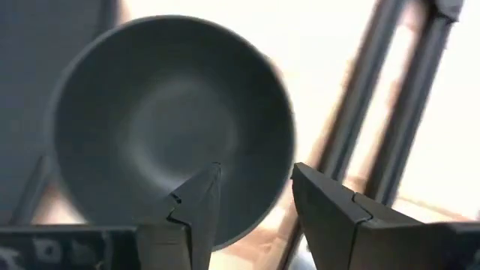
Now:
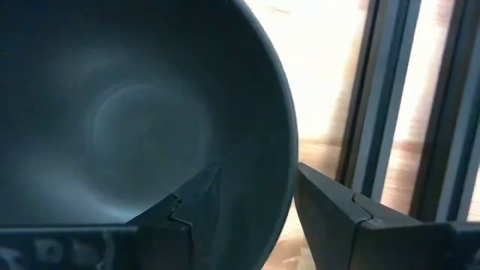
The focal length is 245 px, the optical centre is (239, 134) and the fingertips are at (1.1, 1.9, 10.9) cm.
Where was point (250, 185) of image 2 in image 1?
[255, 180]
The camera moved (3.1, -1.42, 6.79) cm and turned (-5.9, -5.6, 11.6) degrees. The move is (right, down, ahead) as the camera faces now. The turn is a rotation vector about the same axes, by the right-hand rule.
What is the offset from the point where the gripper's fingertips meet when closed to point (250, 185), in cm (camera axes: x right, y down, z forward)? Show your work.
In image 1: (255, 180)
Lens distortion: small
Without the rotation = (255, 180) rotated by (5.9, 5.6, -11.6) degrees = (285, 148)
Shift in y = 148 - 185 = -37 px
Pixels from centre = 148 - 134 = 14 px
Depth = (focal length * move down - pixels from centre * move ahead) / shift = (245 * (-1.42) - 14 * 6.79) / (-37) = (-347.9 - 95.06) / (-37) = -442.96 / (-37) = 12.0 cm
Right of the camera = (x - centre x) * depth / focal length = (250 - 239) * 12.0 / 245 = 0.5 cm
Down from the camera = (y - centre y) * depth / focal length = (185 - 134) * 12.0 / 245 = 2.5 cm
From the fingertips = (right, down, depth) - fingertips = (0.5, 2.5, 12.0) - (1.1, 1.9, 10.9) = (-0.6, 0.6, 1.1) cm
Would closing now pinch that exact spot? maybe
